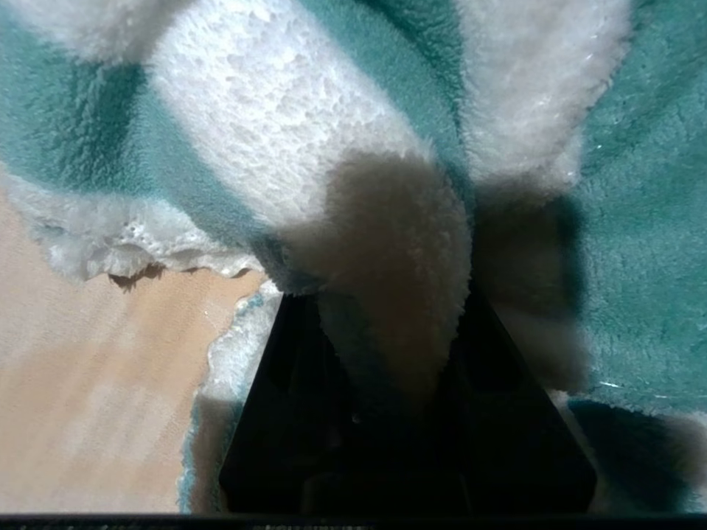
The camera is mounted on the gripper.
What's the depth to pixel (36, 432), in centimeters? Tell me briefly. The camera is separated from pixel (36, 432) by 12.7 cm.
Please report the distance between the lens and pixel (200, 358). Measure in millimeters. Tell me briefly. Along the camera's viewing axis, pixel (200, 358) is 124 mm out.
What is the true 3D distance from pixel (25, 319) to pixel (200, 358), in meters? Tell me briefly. The vector from pixel (25, 319) to pixel (200, 358) has a length of 0.049 m.
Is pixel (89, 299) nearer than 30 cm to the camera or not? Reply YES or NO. YES
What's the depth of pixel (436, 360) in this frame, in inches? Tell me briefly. From the lens, pixel (436, 360) is about 3.4 in away.
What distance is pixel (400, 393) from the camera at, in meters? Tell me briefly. Pixel (400, 393) sits 0.087 m from the camera.
